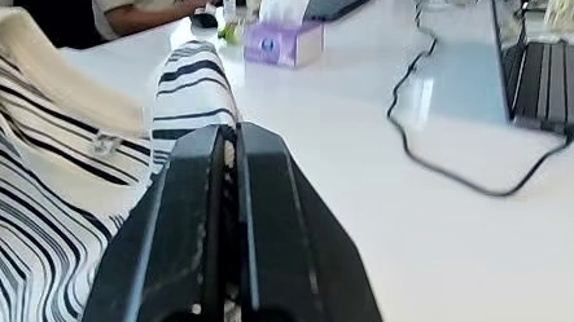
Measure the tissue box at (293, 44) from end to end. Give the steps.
Actual size ≈ 13.5 cm
Endpoints: (244, 44), (323, 44)
Size in pixels = 323 - 244 = 79 px
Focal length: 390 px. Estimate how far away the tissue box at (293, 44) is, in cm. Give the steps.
Depth = focal length * actual size / size in pixels = 390 * 13.5 / 79 = 66.6 cm
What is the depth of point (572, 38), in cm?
65.0
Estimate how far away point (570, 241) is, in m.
0.289
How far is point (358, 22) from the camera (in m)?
0.851
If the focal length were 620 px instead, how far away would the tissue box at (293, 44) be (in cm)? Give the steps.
Depth = focal length * actual size / size in pixels = 620 * 13.5 / 79 = 105.9 cm
